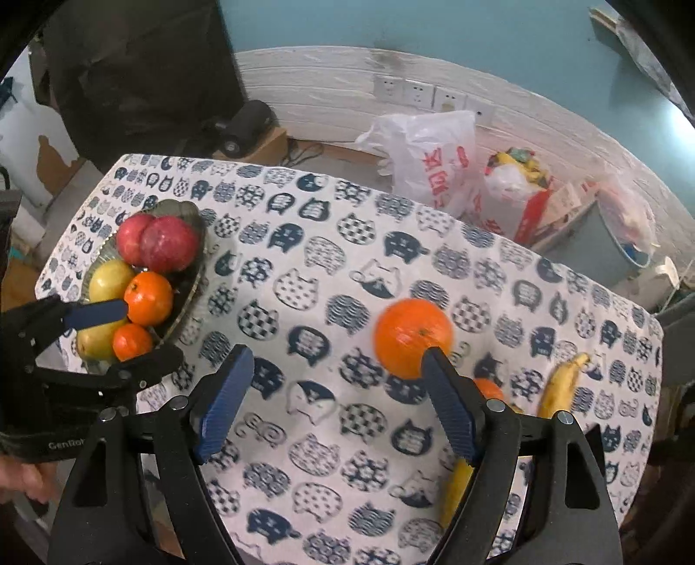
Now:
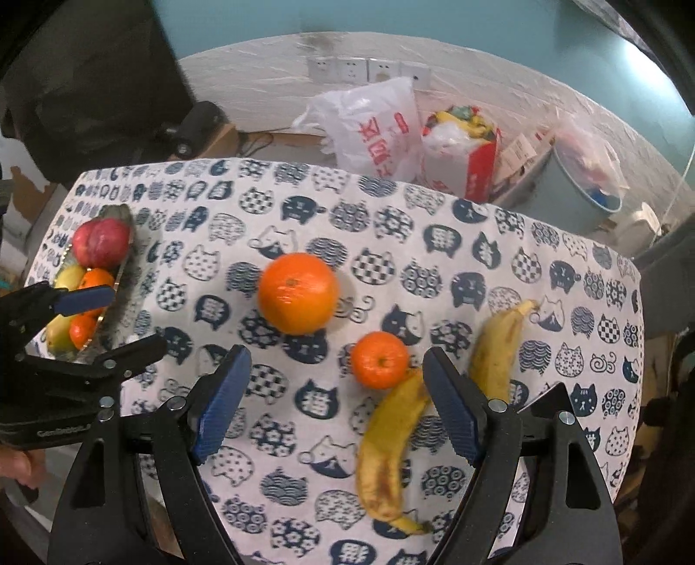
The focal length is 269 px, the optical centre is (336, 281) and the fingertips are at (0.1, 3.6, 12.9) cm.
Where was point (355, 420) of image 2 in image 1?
[444, 456]
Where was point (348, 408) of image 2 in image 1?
[439, 445]
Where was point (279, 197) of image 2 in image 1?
[382, 230]
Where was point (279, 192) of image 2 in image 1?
[380, 224]
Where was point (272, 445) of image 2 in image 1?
[364, 481]
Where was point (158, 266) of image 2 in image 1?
[235, 282]
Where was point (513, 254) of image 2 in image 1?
[577, 313]
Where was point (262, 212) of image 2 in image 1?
[363, 243]
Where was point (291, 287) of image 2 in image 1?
[421, 335]
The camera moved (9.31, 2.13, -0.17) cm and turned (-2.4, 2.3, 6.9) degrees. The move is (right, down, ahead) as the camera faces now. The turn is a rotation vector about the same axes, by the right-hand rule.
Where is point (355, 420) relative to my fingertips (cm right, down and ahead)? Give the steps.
Same point in image 1: (444, 456)
Lens distortion: too large to triangulate
Depth by eye ~ 20.6 cm
Right of the camera ~ 1.6 cm
Down from the camera ~ 11.9 cm
From the fingertips = (right, down, depth) - fingertips = (1.6, 11.9, 20.6) - (0.1, 3.6, 12.9) = (1.5, 8.3, 7.7) cm
Between the fingers? no
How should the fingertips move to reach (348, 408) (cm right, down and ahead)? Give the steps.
Same point in image 1: (439, 445)
Lens distortion: too large to triangulate
Depth by eye ~ 21.1 cm
Right of the camera ~ 1.1 cm
Down from the camera ~ 10.9 cm
From the fingertips = (right, down, depth) - fingertips = (1.1, 10.9, 21.1) - (0.1, 3.6, 12.9) = (1.0, 7.3, 8.2) cm
Between the fingers? no
